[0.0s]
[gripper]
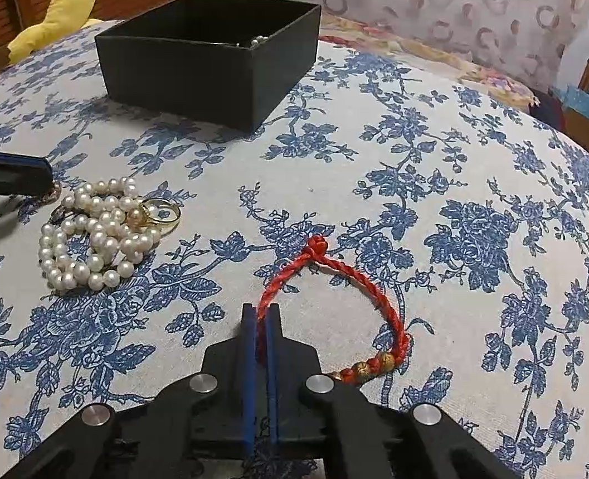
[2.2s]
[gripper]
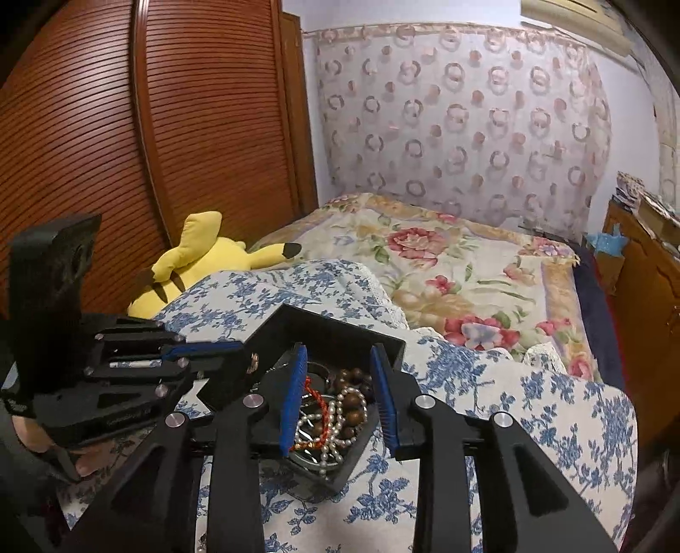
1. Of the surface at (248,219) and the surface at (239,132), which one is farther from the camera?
The surface at (248,219).
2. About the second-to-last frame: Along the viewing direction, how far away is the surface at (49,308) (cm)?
Around 12.2cm.
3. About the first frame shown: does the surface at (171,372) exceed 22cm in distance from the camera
No
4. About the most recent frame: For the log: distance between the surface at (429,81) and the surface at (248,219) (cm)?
The distance is about 156.6cm.
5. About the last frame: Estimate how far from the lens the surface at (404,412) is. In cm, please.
Roughly 7.5cm.
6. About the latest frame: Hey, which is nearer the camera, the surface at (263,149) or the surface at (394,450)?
The surface at (394,450), I think.
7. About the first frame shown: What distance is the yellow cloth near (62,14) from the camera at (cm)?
Maybe 46.3cm.
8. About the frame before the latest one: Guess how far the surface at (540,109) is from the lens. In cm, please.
Somewhere near 94.2cm.
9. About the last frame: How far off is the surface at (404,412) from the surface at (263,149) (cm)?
Just about 121.2cm.
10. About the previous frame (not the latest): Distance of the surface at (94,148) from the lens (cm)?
It's about 18.9cm away.
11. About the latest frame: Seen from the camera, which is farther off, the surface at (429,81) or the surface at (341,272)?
Probably the surface at (429,81).
